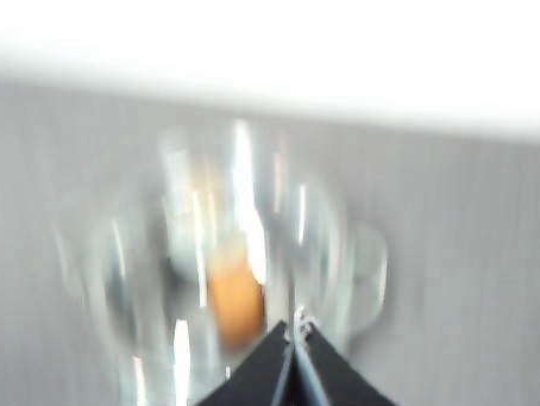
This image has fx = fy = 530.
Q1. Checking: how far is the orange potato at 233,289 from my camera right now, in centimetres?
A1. roughly 49.6 cm

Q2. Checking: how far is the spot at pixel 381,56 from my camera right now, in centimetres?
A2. roughly 77.6 cm

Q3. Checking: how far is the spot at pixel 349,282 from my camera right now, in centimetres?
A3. roughly 45.9 cm

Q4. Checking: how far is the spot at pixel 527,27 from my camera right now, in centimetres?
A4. roughly 68.6 cm

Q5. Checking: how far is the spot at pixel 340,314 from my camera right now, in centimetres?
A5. roughly 44.8 cm

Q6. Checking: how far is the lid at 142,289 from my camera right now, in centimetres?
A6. roughly 55.0 cm

